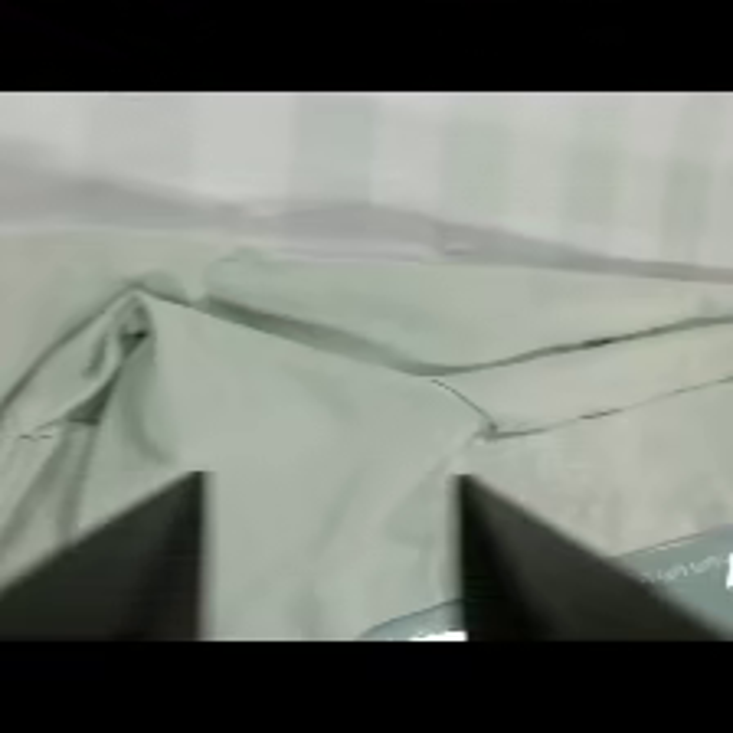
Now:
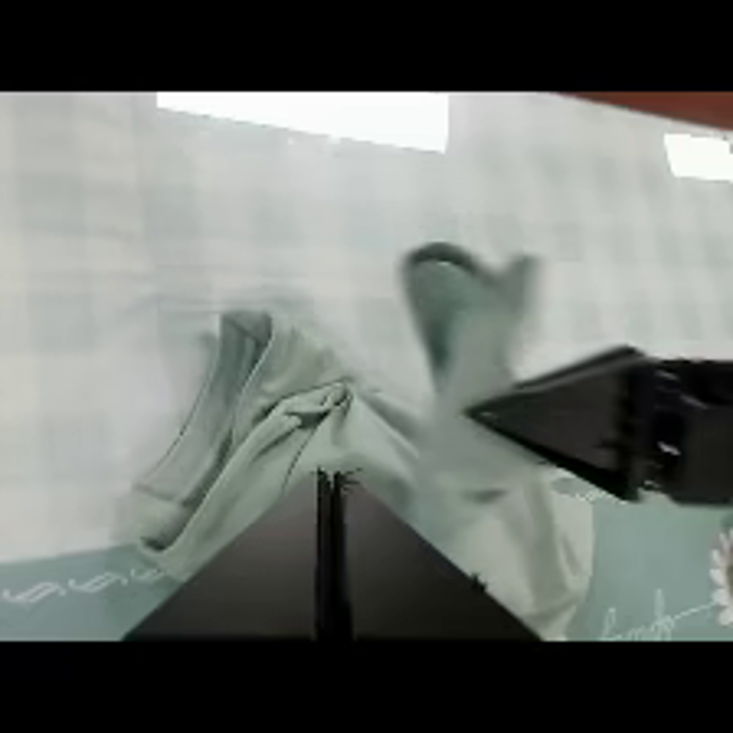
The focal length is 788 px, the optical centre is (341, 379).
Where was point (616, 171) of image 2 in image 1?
out of view
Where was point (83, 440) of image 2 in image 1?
[316, 500]
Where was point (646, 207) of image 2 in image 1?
out of view
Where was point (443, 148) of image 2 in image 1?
out of view
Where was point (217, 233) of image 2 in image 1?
[522, 210]
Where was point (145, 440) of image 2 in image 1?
[383, 497]
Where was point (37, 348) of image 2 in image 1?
[282, 377]
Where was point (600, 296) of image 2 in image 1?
out of view
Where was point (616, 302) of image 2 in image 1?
out of view
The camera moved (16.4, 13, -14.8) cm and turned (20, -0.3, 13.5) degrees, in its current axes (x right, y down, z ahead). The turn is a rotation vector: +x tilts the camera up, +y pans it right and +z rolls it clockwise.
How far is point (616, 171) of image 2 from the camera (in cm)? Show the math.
In image 1: out of view, so can't triangulate
Estimated depth: about 76.6 cm
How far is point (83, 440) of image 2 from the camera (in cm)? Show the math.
In image 1: (316, 500)
Lens distortion: small
With the camera's turn undone = (316, 500) rotated by (-20, 0.3, -13.5) degrees = (385, 811)
Parallax in y = 811 - 440 = 371 px
Pixels from centre = 811 - 379 = 432 px
Depth = (focal length * move down - pixels from centre * move ahead) / parallax = (788 * 13 - 432 * (-14.8)) / 371 = (10244 - (-6393.6)) / 371 = 16637.6 / 371 = 44.8 cm
